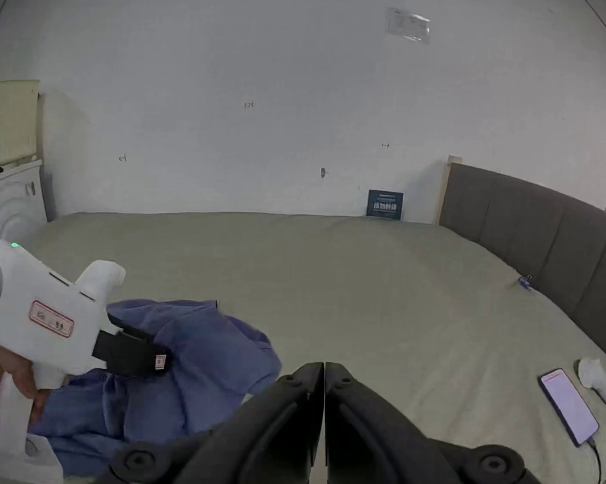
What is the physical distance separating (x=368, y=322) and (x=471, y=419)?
23.9 cm

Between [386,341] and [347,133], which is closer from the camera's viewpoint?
[386,341]

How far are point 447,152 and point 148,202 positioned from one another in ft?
4.792

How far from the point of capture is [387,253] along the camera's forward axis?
2.219ft

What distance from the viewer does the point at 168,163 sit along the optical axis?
98.2 cm

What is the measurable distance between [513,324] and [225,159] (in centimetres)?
112.6

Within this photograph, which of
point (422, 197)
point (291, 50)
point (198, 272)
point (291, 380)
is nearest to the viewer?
point (291, 380)

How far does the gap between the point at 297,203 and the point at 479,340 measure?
2.929 ft

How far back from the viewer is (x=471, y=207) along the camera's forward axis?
0.801 metres

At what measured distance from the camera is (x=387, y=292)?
494mm

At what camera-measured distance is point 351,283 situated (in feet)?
1.740

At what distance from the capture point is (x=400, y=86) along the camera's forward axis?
904 millimetres

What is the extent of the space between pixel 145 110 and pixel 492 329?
143.7 centimetres

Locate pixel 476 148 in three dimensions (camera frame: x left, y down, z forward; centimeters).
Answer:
(-88.6, -50.8, 100.9)

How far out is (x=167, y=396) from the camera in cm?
21.5

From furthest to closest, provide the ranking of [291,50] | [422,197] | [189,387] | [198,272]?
[422,197] → [291,50] → [198,272] → [189,387]

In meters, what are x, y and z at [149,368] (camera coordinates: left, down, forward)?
(0.172, 0.134, 0.213)

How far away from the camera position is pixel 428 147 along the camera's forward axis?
1011mm

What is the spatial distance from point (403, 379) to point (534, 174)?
65.48 inches

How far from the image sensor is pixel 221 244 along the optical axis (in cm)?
69.7

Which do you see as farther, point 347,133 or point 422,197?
point 422,197

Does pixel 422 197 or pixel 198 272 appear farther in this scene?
pixel 422 197

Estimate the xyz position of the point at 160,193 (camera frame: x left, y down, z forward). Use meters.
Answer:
(0.669, -0.233, 1.026)
